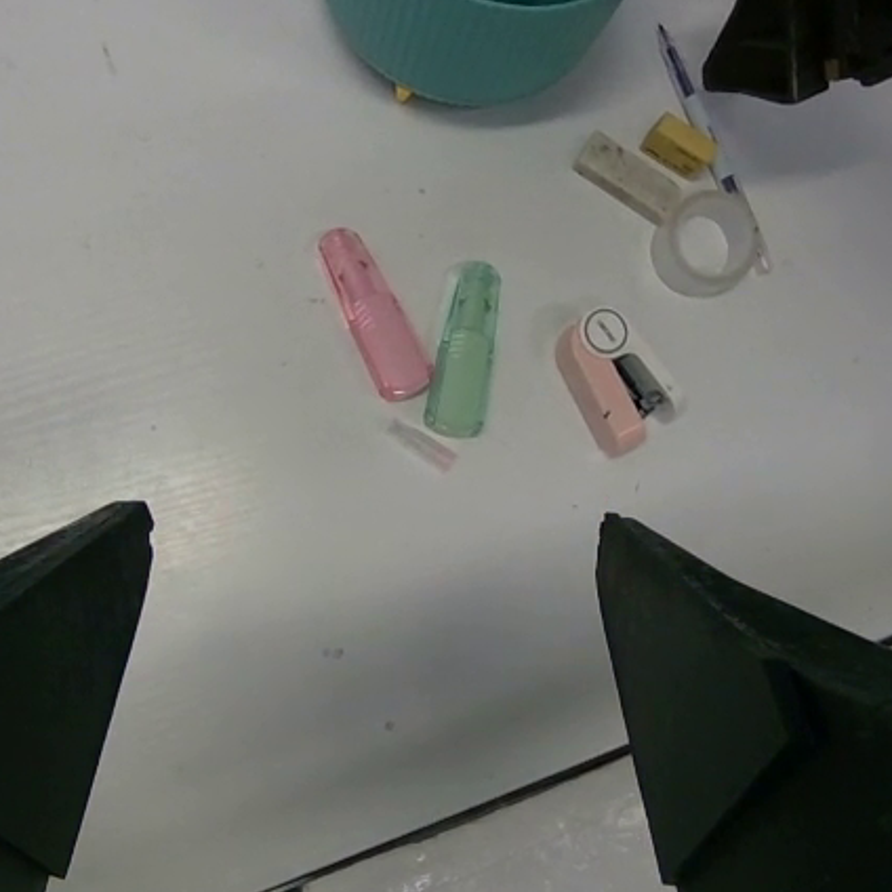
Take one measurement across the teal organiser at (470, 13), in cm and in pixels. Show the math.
Real span ~ 12.4 cm
Opposite edges: (333, 15), (611, 15)
Span in pixels = 611 - 333 = 278 px
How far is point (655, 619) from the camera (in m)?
0.114
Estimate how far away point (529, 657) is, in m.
0.377
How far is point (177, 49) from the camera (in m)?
0.395
